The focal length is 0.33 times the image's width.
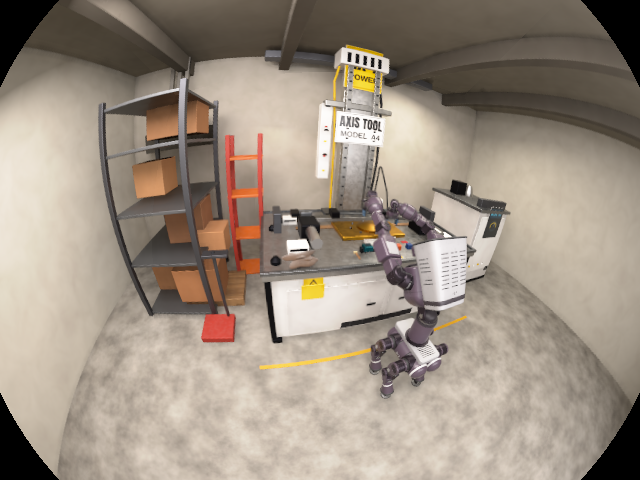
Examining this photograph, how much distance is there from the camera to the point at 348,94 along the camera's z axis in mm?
2070

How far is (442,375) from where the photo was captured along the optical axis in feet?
5.15

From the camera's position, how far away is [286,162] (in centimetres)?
322.6

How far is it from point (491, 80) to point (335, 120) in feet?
8.06

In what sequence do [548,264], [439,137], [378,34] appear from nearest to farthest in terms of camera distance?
[378,34]
[548,264]
[439,137]

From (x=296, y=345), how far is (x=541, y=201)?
4.67m

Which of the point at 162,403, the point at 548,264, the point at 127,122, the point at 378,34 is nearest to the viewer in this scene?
the point at 162,403

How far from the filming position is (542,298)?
2328 mm

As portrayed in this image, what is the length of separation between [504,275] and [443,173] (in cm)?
254.7

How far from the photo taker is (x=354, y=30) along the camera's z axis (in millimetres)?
1518

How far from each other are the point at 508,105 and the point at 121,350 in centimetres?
600.8

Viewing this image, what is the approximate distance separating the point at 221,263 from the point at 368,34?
10.382 feet

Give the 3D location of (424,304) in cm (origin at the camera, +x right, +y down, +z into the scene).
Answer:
(63.6, 39.3, 115.4)

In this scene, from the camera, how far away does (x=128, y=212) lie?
1.51 m

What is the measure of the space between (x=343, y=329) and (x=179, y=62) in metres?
3.85

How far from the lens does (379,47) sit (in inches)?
73.16

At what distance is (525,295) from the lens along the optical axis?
2.54 m

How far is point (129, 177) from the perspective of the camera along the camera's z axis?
2358 millimetres

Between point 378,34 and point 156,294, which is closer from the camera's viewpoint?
point 378,34

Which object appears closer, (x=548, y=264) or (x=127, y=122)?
(x=127, y=122)

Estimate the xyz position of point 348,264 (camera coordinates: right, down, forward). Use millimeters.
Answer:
(235, 202, 1742)

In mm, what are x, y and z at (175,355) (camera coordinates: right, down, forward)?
(-1449, 1158, 1579)

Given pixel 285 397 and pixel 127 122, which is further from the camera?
pixel 127 122
